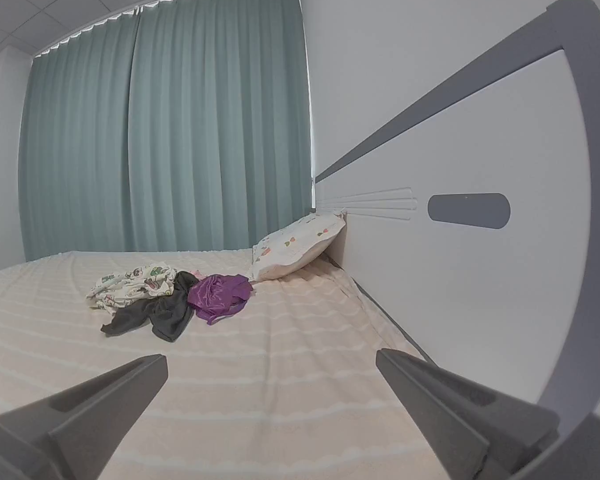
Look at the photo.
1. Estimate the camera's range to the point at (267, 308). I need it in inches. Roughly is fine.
around 24 in
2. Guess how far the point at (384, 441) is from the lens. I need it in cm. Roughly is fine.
around 22 cm
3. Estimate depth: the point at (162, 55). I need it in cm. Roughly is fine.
around 147 cm
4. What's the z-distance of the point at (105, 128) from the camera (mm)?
around 1504 mm
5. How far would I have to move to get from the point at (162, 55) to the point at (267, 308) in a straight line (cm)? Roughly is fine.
around 233 cm
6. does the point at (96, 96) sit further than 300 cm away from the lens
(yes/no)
no
